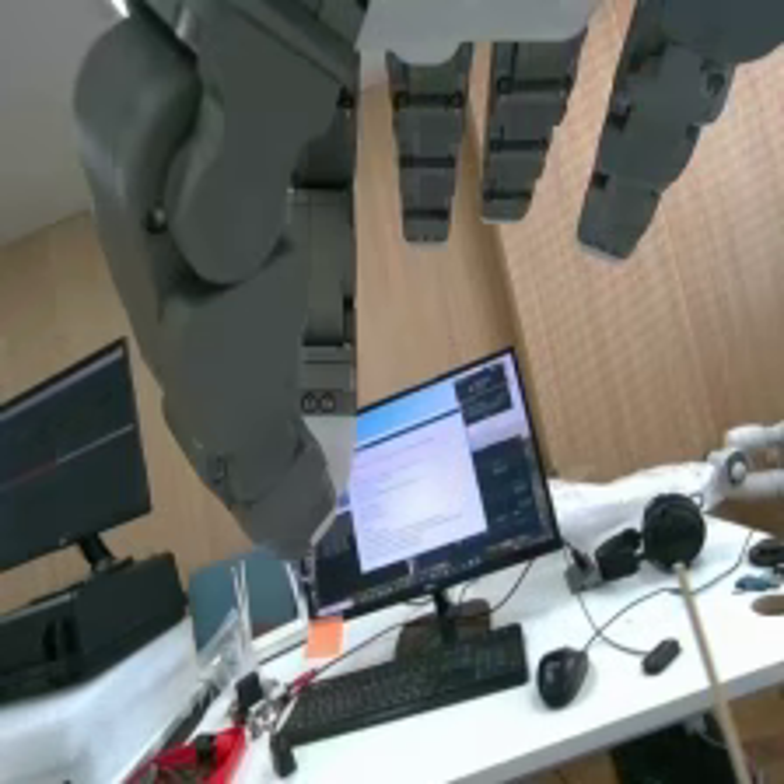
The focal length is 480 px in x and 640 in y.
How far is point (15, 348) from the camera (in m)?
2.797
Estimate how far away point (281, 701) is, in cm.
95.5
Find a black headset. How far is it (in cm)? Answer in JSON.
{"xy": [673, 526], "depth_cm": 88.8}
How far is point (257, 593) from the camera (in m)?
2.395
